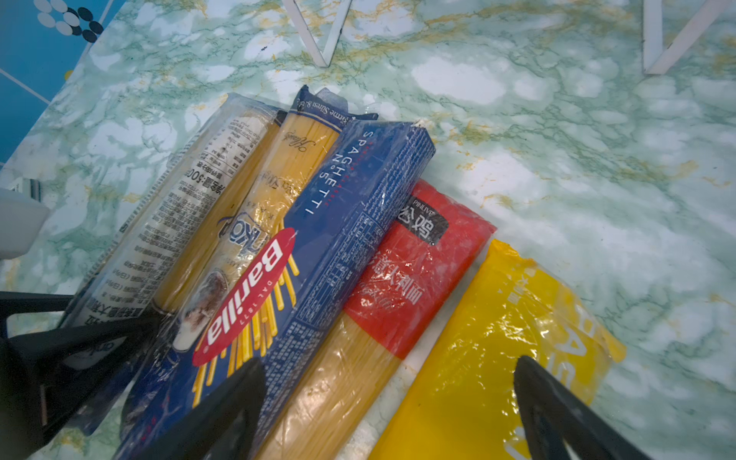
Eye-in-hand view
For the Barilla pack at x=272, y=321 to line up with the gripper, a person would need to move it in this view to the right.
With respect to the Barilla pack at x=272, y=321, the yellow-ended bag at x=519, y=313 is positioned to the right in the frame.
